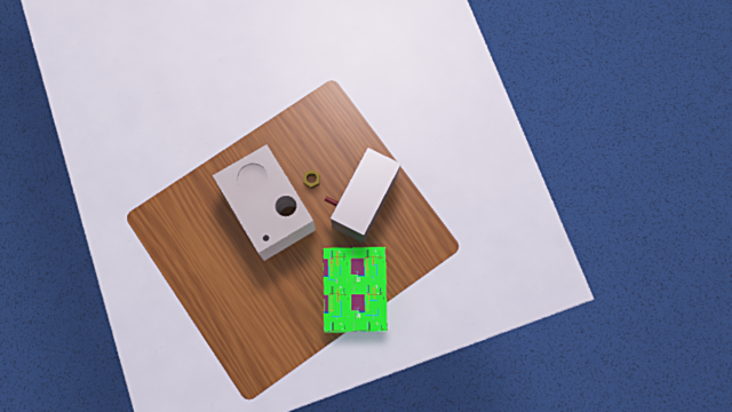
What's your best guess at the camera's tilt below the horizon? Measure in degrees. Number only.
77

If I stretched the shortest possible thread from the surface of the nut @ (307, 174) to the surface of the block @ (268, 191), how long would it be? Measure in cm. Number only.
2.2

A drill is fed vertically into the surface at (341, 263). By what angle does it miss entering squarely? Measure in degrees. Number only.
0

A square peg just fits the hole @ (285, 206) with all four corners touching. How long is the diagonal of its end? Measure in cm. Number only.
3.3

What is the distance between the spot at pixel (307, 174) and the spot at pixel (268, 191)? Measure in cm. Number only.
9.1

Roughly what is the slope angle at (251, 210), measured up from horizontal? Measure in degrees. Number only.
0

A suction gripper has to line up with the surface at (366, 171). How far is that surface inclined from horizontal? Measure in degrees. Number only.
0

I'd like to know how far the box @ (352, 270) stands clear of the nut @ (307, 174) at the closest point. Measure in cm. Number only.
10.3

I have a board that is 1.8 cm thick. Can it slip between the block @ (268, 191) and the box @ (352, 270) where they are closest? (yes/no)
yes

